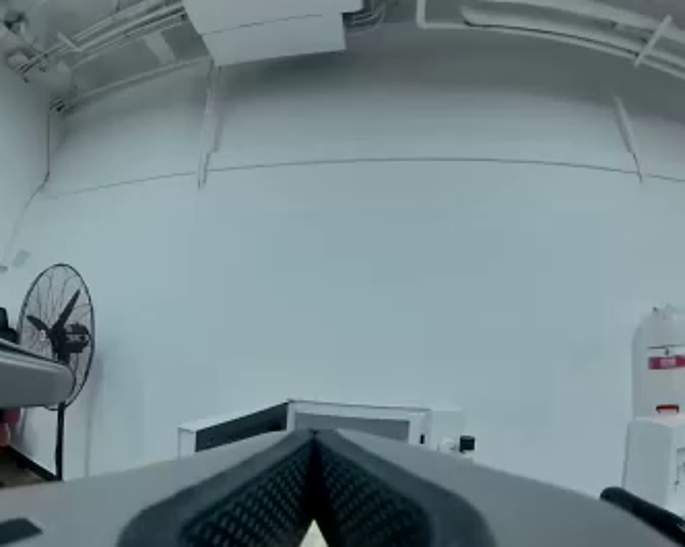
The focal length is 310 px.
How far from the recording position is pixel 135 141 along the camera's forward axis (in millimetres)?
1902

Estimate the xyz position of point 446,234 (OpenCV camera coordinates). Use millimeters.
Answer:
(506, -189, 1474)

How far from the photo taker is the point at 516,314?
1.335 meters

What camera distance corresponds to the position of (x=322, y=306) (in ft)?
4.734

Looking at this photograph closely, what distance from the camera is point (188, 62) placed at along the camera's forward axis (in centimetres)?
186.6

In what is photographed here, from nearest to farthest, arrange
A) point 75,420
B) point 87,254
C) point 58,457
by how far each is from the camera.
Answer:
1. point 58,457
2. point 75,420
3. point 87,254

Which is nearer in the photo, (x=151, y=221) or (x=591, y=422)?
(x=591, y=422)

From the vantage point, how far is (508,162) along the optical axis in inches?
60.87

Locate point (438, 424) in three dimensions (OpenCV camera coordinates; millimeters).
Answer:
(217, 336, 649)

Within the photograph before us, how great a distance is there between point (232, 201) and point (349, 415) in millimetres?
1370

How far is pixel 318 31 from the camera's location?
5.033ft

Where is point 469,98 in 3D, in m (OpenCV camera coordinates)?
(0.781, -1.058, 1.688)

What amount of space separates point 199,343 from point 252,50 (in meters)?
1.749

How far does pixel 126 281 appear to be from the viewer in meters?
1.597

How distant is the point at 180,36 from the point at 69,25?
0.848 m

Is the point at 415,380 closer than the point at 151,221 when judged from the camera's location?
Yes

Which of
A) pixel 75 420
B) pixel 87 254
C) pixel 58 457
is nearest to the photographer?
pixel 58 457

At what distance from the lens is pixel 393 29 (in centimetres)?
192.5

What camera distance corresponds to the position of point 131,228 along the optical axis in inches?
66.61

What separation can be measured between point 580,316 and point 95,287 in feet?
8.803

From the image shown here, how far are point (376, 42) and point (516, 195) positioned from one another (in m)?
1.444

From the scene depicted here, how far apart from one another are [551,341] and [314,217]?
1.286 m

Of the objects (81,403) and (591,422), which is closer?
(591,422)
